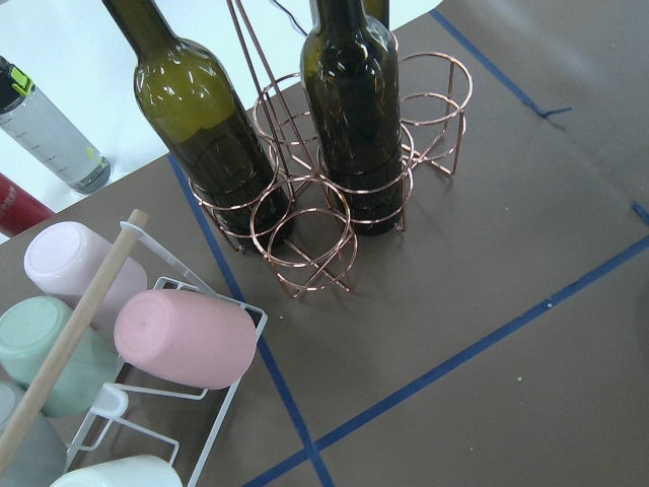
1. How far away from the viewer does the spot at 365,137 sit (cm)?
~37.3 cm.
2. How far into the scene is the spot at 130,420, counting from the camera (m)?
~0.459 m.
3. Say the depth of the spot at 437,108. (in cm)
~60.2 cm.
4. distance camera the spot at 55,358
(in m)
~0.278 m.
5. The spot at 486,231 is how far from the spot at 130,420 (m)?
~0.414 m.
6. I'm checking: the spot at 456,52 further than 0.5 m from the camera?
Yes.
